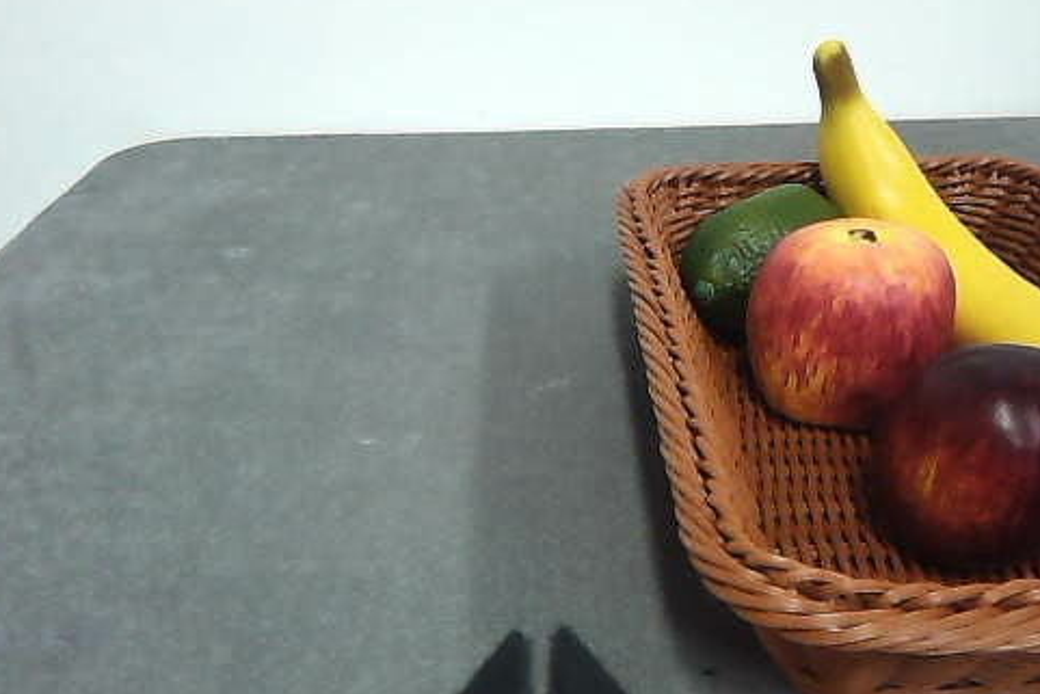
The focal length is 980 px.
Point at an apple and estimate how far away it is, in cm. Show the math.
Pixel: (850, 308)
Endpoints: (836, 426), (862, 218)
Span in pixels = sqrt((862 - 836)**2 + (426 - 218)**2) = 210 px
Real span ~ 7.2 cm
Distance = focal length * real span / span in pixels = 980 * 7.2 / 210 = 33.6 cm
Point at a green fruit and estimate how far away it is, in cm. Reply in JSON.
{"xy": [729, 247], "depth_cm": 38.7}
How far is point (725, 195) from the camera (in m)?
0.44
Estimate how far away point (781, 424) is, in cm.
35.8
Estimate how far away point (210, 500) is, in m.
0.34
